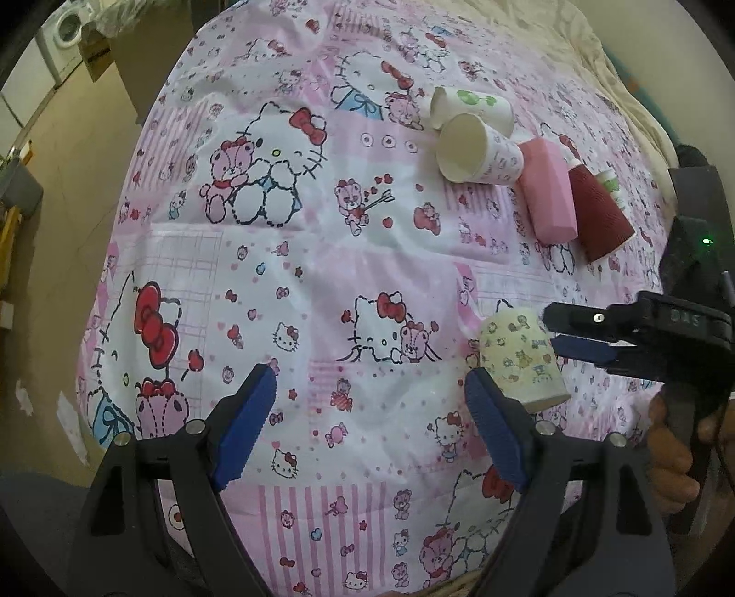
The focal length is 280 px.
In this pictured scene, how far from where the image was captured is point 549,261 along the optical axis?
278 mm

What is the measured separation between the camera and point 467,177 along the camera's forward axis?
232 millimetres

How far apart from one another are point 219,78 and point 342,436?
0.350m

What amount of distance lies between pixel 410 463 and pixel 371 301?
0.120 metres

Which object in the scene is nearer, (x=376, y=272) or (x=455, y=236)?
(x=376, y=272)

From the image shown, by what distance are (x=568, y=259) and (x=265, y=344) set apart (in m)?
0.344

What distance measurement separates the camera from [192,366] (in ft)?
0.490

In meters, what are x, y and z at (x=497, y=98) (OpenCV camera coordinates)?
(0.143, -0.218, 0.234)

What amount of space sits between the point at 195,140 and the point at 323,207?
0.469 feet

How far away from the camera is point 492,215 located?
0.264m

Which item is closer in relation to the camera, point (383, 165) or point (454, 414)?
point (454, 414)

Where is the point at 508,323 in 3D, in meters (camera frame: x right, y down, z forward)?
(0.100, 0.021, 0.185)

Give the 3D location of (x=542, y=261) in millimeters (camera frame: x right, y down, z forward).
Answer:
(193, -37, 273)

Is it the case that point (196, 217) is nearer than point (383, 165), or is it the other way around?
point (196, 217)

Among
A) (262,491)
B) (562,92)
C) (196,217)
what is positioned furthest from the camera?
(562,92)

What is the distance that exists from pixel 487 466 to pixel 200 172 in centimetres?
33.5

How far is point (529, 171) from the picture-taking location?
0.266 meters

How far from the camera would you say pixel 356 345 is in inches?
7.58

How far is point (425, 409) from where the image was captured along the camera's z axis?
18.8 cm

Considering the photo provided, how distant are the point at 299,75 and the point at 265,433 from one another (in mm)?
323

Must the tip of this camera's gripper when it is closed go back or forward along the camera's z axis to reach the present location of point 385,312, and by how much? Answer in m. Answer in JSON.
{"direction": "forward", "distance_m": 0.075}

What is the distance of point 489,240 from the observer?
0.254 m

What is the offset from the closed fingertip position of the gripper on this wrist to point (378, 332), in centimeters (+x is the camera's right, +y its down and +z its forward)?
(0.7, -0.8, 7.0)

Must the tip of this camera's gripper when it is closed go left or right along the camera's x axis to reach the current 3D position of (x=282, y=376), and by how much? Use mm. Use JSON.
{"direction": "left", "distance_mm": 55}

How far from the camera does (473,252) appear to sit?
9.63 inches

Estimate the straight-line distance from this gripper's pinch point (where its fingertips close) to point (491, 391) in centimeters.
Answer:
5.8

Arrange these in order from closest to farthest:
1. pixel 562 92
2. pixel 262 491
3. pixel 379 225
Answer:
pixel 262 491, pixel 379 225, pixel 562 92
